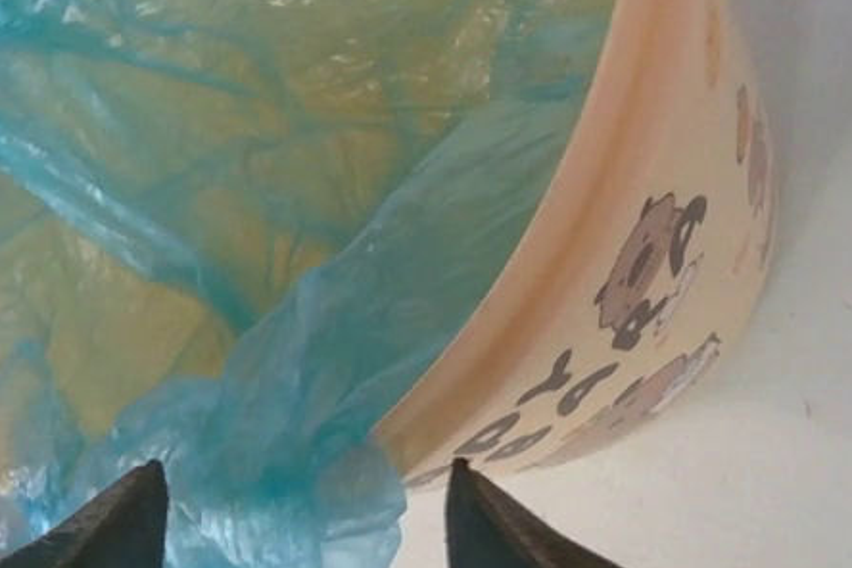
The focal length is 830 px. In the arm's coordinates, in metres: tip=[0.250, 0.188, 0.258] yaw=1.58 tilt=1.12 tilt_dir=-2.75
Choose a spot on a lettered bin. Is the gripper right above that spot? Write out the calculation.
Lettered bin: at (643, 217)
Where the gripper would land: (303, 483)
Error right in the picture ≈ 0.049 m
Error up in the picture ≈ 0.051 m
Picture right, in the arm's axes = (cos(yaw), sin(yaw)) = (cos(1.58), sin(1.58)) = (-0.009, 1.000)
Picture up, in the arm's axes = (-sin(yaw), cos(yaw)) = (-1.000, -0.009)
Move = error right × picture right + error up × picture up = 0.049 × (-0.009, 1.000) + 0.051 × (-1.000, -0.009) = (-0.051, 0.049) m
Goal = tip + move = (0.250, 0.188) + (-0.051, 0.049) = (0.199, 0.237) m
Length of the move = √((-0.051)² + 0.049²) = 0.071 m
Lined up (within 0.02 m)? 0.071 ≥ 0.02, so no
